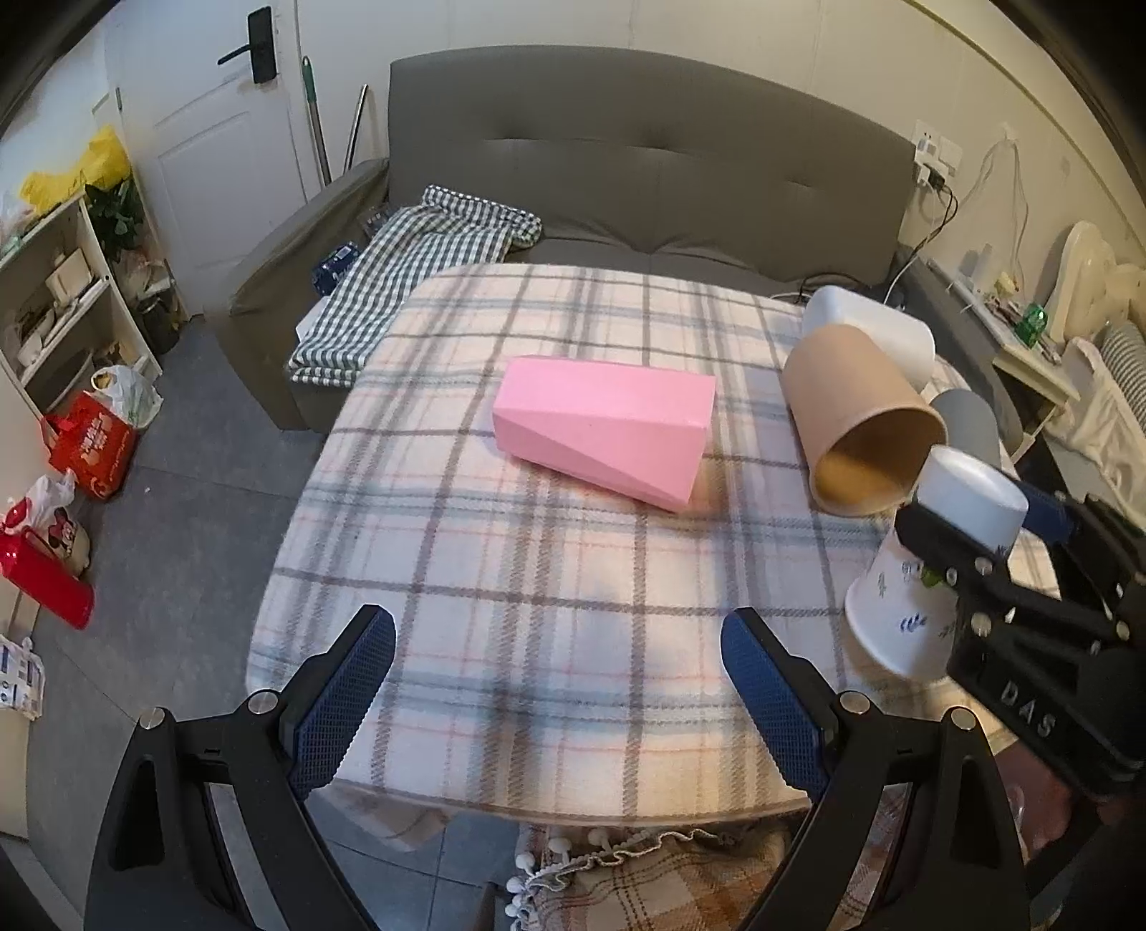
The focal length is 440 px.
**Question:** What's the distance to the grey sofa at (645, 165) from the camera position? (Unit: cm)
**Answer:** 67.9 cm

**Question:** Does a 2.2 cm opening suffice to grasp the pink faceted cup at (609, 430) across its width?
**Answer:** No

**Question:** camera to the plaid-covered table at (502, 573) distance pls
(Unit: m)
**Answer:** 0.193 m

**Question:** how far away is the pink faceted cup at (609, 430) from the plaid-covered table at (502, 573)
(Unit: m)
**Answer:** 0.078 m

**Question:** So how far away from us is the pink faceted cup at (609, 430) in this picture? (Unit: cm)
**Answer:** 18.1 cm

